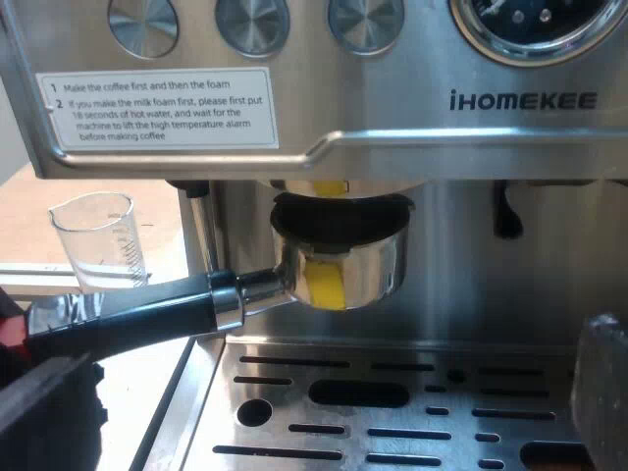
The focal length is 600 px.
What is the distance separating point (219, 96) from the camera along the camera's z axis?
17.6cm

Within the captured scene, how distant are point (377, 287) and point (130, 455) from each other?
164 millimetres

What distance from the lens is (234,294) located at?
26.9 cm

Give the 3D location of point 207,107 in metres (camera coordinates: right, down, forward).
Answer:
(-0.034, -0.041, 0.179)

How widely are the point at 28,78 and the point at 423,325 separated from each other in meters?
0.25

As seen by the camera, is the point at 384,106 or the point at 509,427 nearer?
the point at 384,106

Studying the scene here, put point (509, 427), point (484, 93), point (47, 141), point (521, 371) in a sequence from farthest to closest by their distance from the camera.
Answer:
point (521, 371), point (509, 427), point (47, 141), point (484, 93)

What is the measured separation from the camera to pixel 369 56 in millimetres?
166

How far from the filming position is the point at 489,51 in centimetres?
16.2

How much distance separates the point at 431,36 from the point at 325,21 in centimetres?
2.9

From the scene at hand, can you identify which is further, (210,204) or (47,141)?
(210,204)

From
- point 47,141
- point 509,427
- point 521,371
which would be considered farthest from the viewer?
point 521,371

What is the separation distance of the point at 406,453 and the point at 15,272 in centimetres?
37.2

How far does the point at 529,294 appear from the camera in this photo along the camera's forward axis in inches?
13.28

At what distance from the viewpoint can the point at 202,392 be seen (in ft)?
1.13

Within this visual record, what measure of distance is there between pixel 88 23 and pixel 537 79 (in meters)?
0.12

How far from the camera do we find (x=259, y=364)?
35.9 cm

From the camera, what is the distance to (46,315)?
0.26 meters

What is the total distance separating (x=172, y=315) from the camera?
0.26m

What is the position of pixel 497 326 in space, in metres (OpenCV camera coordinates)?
(0.102, 0.047, 0.352)

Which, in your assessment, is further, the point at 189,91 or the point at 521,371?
the point at 521,371

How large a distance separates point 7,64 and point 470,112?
0.14m

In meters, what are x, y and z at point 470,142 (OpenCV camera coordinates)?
(0.043, -0.030, 0.176)
